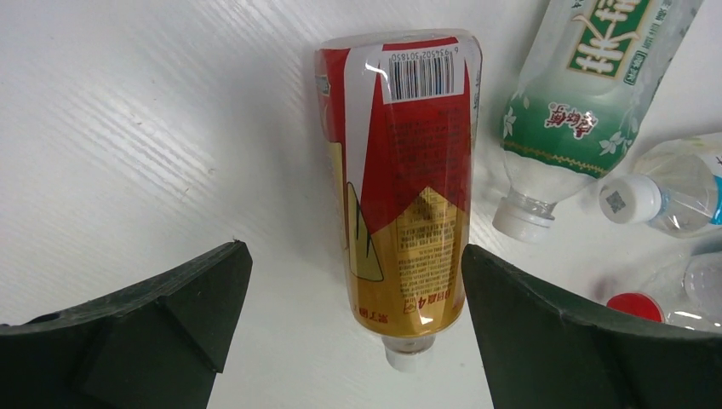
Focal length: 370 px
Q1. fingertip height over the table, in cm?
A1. about 7.2 centimetres

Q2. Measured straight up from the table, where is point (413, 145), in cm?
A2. about 6.7 centimetres

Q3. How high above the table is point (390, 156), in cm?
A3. about 6.5 centimetres

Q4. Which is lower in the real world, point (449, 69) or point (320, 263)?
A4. point (320, 263)

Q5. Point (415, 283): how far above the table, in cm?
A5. about 6.5 centimetres

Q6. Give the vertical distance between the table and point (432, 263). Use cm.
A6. about 6.6 centimetres

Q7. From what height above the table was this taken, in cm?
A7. about 20.3 centimetres

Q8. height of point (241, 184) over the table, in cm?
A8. about 0.0 centimetres

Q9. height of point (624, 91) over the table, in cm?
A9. about 6.3 centimetres

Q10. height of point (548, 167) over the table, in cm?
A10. about 5.1 centimetres

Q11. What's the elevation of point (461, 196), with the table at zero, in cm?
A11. about 6.2 centimetres

